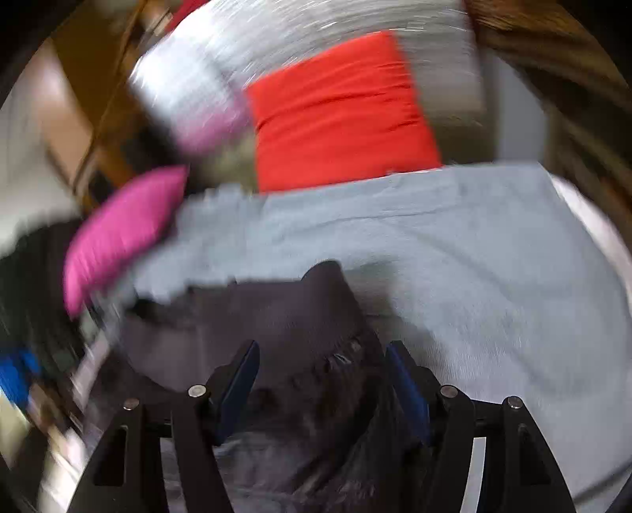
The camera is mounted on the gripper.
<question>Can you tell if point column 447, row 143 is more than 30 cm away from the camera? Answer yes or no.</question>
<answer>yes</answer>
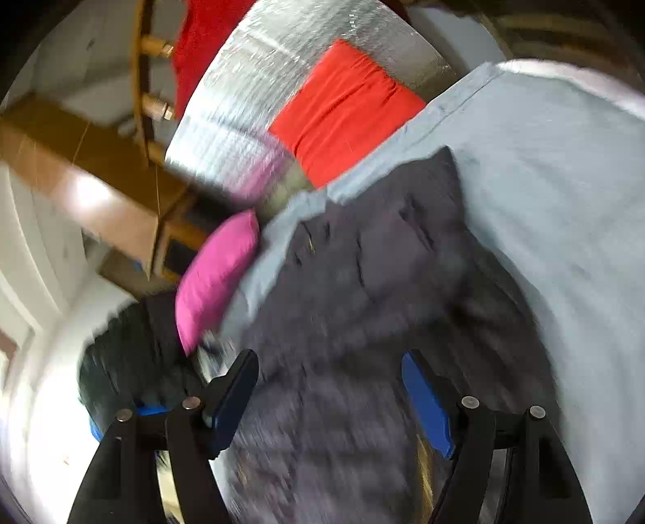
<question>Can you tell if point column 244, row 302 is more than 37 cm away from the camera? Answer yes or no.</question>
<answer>yes</answer>
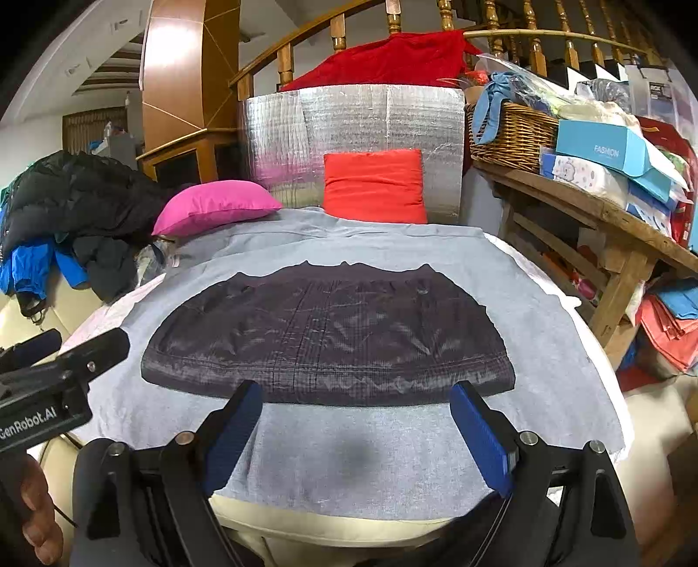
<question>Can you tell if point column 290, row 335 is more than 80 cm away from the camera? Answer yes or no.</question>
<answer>no</answer>
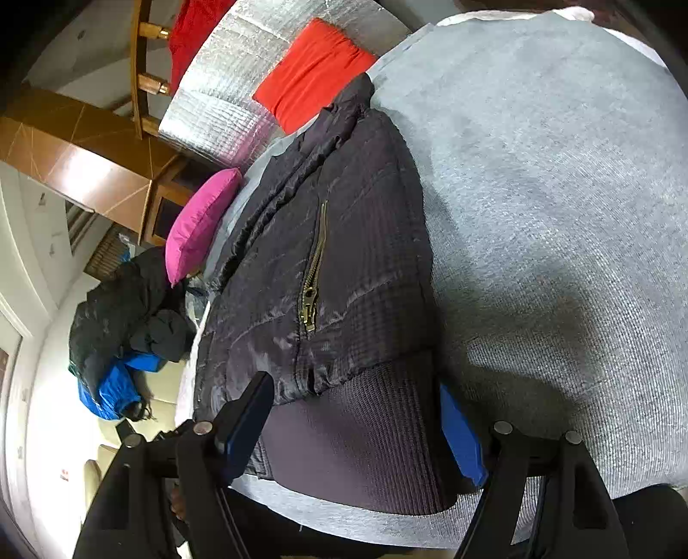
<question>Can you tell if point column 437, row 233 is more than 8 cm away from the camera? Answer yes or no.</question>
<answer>yes</answer>
